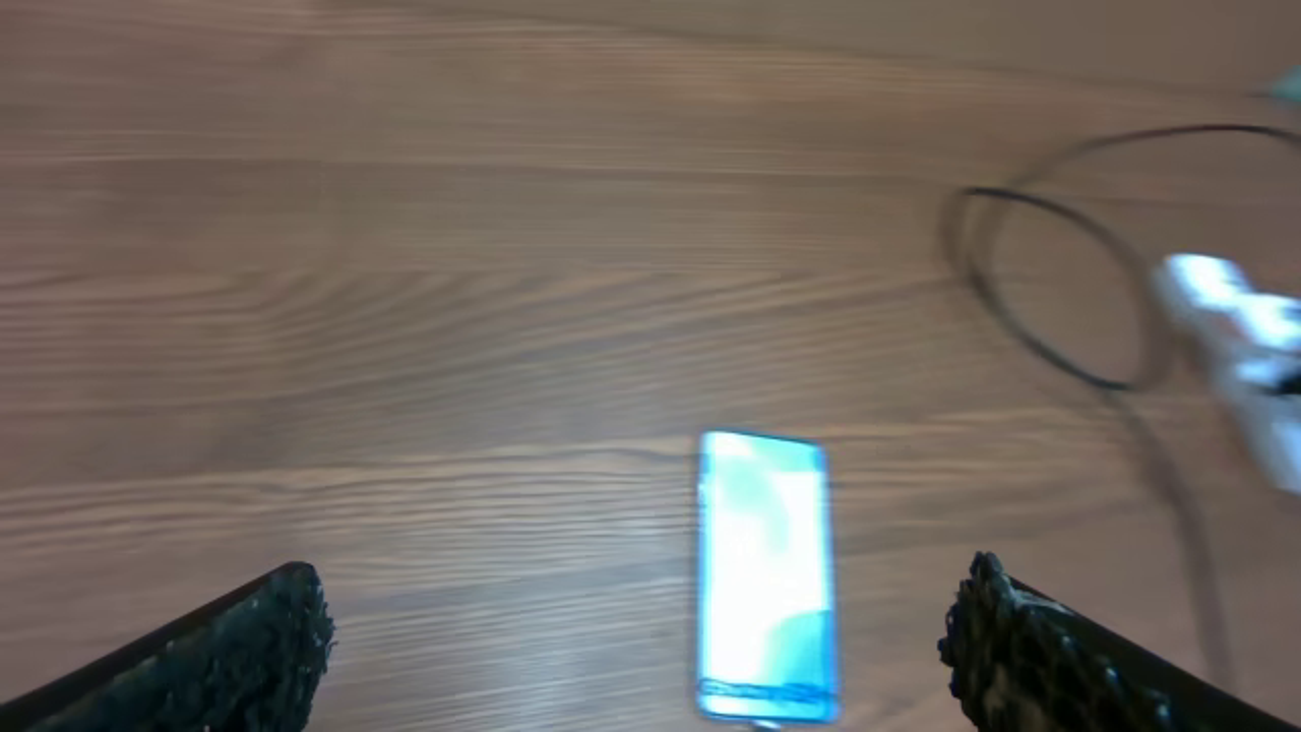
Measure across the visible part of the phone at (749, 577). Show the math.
Real size ≈ 7.8 cm
Edges: (700, 577), (832, 577)
Size in the image = 832 − 700 = 132 px
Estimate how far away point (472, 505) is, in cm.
35.8
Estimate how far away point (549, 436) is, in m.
0.386
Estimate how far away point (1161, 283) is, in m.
0.577
